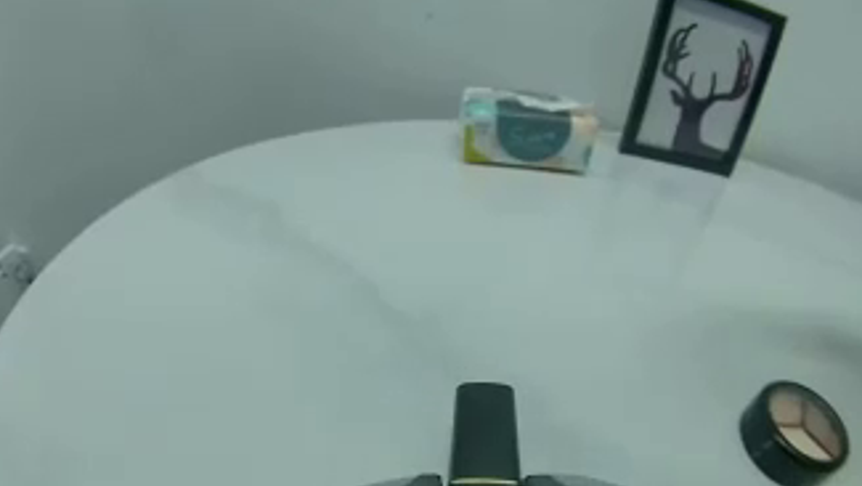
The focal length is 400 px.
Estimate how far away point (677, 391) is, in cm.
17.5
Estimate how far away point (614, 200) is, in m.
0.339
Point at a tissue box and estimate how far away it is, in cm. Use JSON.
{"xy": [507, 126], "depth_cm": 33.6}
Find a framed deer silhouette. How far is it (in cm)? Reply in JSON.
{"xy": [709, 46], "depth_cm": 36.6}
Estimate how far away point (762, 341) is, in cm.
20.9
